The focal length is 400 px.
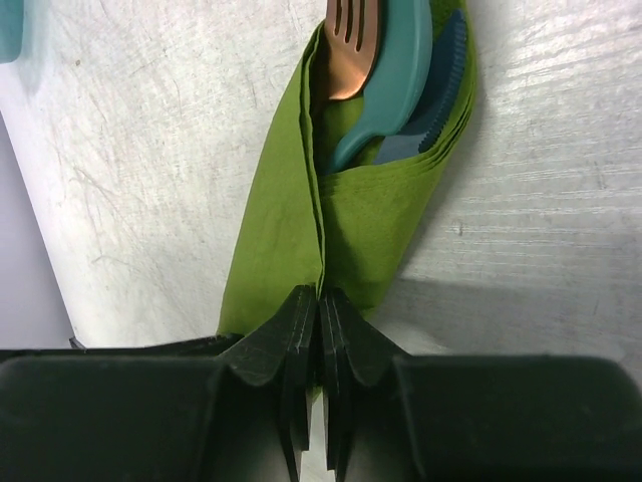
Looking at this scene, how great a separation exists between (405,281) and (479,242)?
3.2cm

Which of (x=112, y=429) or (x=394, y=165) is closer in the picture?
(x=112, y=429)

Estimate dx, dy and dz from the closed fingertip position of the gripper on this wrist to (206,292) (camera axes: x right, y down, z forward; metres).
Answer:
(-0.071, 0.016, 0.110)

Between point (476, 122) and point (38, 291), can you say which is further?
point (38, 291)

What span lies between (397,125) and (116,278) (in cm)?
37.1

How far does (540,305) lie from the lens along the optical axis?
0.111 metres

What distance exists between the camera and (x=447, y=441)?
0.098ft

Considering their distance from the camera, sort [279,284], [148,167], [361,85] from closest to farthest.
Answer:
[361,85], [279,284], [148,167]

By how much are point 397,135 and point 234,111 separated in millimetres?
96

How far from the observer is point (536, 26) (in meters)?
0.093

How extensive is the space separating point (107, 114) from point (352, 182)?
0.830ft

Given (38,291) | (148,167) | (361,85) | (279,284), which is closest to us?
(361,85)

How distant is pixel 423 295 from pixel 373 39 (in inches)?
3.31

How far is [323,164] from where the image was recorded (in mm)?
138

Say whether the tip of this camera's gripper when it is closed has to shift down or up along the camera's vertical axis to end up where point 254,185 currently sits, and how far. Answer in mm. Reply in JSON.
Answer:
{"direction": "up", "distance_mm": 39}

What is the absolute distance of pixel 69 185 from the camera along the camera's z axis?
0.424 m

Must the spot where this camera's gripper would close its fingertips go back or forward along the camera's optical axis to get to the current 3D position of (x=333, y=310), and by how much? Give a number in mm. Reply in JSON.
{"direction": "back", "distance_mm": 35}

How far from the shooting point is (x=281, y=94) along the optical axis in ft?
0.525

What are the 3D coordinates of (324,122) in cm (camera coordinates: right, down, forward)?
(0.2, -4.2, 14.0)

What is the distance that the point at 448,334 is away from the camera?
13.5 centimetres

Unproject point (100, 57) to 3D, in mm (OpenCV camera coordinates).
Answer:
(-155, -129, 277)

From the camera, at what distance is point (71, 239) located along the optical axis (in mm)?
490

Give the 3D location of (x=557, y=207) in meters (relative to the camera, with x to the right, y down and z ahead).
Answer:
(0.061, -0.008, 0.101)

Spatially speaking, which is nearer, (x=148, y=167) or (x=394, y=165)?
(x=394, y=165)

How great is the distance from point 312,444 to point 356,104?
181 millimetres

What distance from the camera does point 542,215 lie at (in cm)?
10.4

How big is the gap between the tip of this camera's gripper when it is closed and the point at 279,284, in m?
0.014
